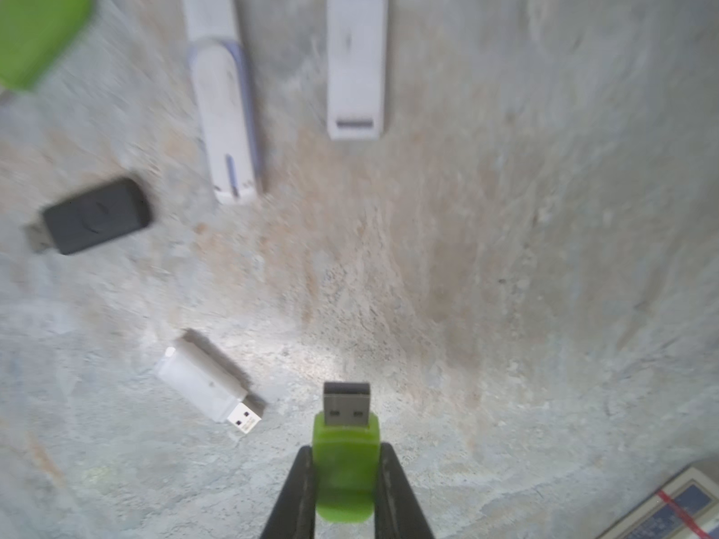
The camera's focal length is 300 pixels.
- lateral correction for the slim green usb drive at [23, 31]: left
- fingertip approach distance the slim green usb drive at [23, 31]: 67 millimeters
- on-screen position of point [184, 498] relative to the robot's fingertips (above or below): below
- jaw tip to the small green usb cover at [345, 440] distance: 18 millimeters
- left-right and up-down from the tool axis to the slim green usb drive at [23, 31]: left by 112 millimeters, up by 114 millimeters
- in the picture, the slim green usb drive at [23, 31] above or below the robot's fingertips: above
